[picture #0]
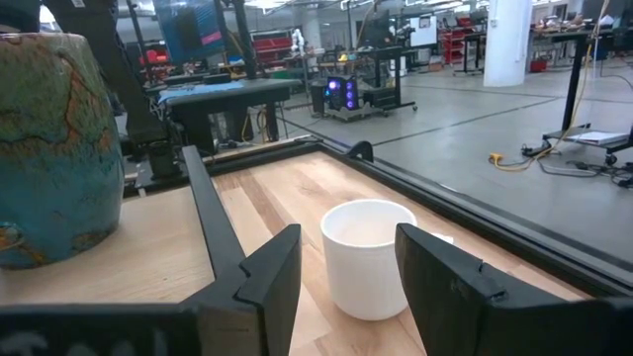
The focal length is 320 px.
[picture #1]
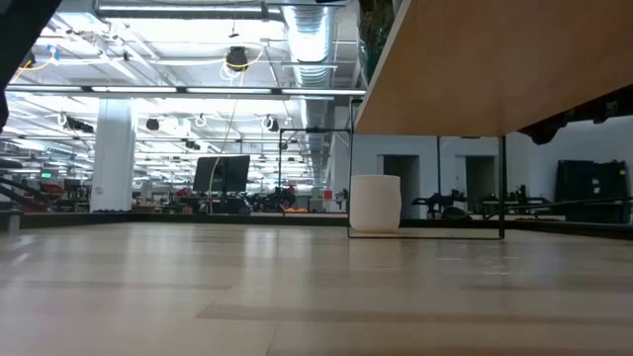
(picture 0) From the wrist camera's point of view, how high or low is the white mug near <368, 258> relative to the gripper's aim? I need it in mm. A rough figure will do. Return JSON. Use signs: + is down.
{"down_mm": 101}
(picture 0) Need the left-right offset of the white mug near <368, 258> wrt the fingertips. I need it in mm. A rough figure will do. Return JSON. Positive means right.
{"right_mm": 31}
